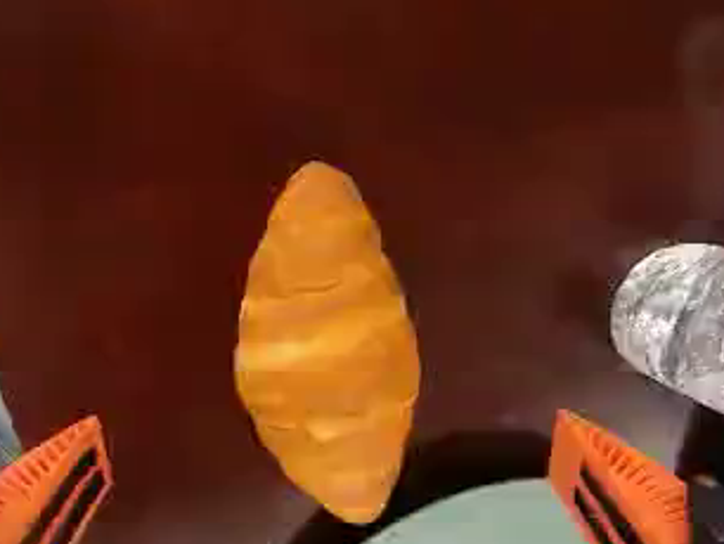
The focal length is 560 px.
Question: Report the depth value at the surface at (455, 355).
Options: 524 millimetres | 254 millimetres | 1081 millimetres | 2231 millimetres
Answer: 254 millimetres

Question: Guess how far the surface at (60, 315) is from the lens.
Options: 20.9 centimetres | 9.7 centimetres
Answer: 20.9 centimetres

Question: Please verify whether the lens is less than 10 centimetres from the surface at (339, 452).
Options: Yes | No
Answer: No

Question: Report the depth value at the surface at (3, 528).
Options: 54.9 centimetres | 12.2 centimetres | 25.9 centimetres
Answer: 12.2 centimetres

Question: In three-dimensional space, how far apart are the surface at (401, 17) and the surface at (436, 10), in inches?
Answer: 0.6 inches.

